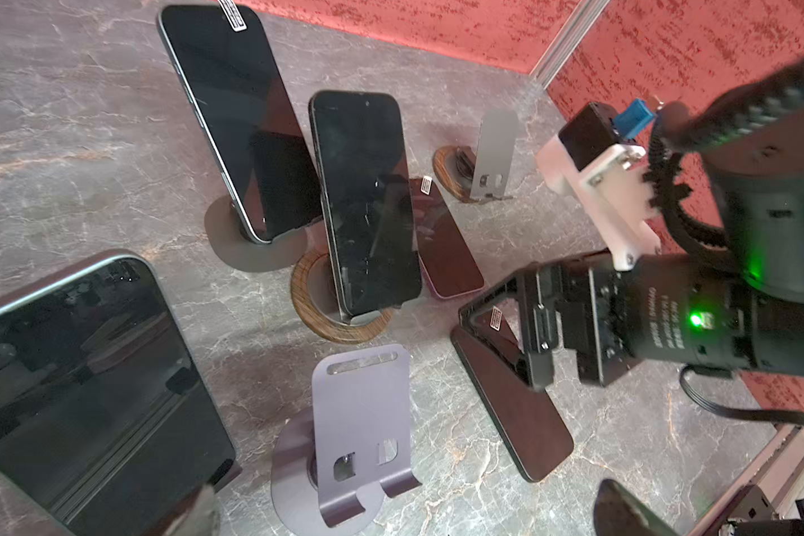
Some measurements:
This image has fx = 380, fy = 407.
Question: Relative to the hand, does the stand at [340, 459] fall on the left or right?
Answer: left

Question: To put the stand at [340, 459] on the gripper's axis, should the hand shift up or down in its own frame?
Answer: down

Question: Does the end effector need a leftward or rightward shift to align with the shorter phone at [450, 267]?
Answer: right

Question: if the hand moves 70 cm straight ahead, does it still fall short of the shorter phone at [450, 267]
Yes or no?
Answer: No.

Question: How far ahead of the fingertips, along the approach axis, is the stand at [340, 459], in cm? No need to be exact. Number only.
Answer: 9

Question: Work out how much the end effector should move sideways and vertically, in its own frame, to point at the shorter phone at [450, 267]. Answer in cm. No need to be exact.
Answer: right: 5 / down: 8

